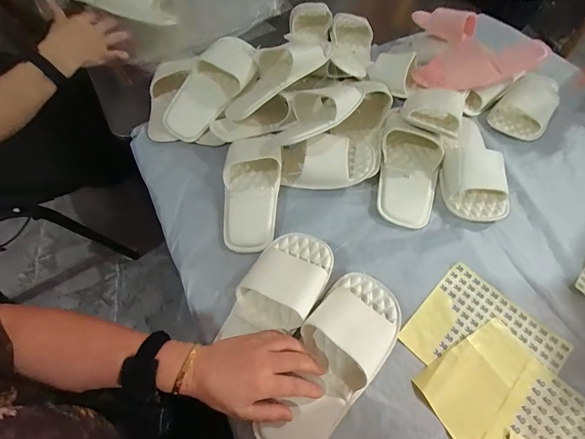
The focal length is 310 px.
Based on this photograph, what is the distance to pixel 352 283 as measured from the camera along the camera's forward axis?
0.444 metres

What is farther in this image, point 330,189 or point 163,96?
point 163,96

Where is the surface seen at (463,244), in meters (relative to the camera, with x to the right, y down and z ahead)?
(0.264, 0.040, 0.500)

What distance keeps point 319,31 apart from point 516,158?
0.525m

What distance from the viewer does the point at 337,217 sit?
510mm

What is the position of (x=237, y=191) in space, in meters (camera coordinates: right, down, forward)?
(-0.091, -0.045, 0.505)

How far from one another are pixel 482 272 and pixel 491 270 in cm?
1.5

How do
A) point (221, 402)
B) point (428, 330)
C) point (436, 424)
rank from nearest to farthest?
point (221, 402), point (436, 424), point (428, 330)

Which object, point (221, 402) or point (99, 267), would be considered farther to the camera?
point (99, 267)

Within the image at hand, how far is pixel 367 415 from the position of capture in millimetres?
365

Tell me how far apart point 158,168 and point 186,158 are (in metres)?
0.053

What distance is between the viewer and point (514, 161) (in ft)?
1.958

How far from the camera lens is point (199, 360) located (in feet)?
1.135

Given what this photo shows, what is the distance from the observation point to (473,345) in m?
0.416

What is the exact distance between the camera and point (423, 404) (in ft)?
1.232

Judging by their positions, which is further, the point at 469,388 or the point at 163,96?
the point at 163,96

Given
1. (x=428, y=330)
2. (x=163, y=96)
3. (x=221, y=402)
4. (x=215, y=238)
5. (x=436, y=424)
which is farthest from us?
(x=163, y=96)

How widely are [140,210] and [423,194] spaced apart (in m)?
0.872

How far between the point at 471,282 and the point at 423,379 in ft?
0.537

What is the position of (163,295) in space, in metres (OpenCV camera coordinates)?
(-0.470, 0.276, 1.103)

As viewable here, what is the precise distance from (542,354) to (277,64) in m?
0.630

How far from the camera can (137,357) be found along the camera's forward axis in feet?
1.072

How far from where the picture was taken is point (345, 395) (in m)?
0.366
